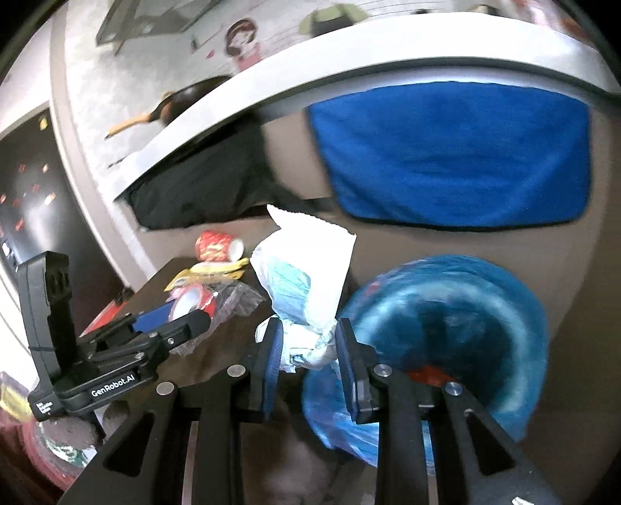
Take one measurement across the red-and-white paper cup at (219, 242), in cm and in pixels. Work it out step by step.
True size ≈ 6.3 cm
Edge pixels: (219, 261), (220, 231)
Size in the image = √((220 − 219)² + (261 − 231)²) = 30 px
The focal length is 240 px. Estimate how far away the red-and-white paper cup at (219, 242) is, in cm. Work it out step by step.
Distance from the camera = focal length × true size ÷ size in the image = 240 × 6.3 ÷ 30 = 50.4 cm
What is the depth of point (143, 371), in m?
0.11
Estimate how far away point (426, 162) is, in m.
0.22
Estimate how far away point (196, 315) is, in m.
0.16
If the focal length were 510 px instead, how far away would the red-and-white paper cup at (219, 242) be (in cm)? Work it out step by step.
Distance from the camera = focal length × true size ÷ size in the image = 510 × 6.3 ÷ 30 = 107.1 cm
